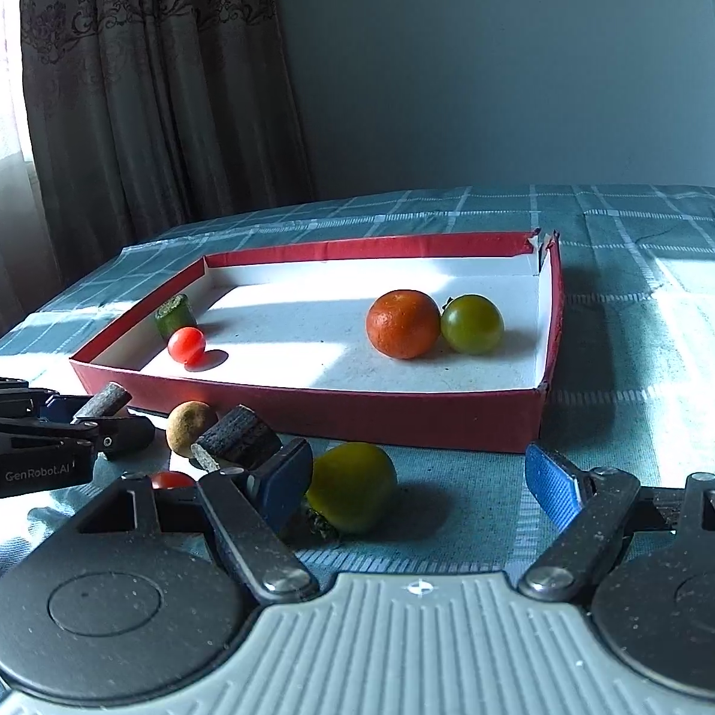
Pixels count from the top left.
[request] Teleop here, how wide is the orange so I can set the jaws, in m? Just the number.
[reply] 0.043
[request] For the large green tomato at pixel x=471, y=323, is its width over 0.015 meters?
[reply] yes
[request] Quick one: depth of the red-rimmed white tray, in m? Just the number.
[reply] 0.338
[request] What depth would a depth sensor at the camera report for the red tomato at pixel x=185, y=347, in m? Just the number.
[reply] 0.281
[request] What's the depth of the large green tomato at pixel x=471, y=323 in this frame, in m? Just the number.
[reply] 0.247
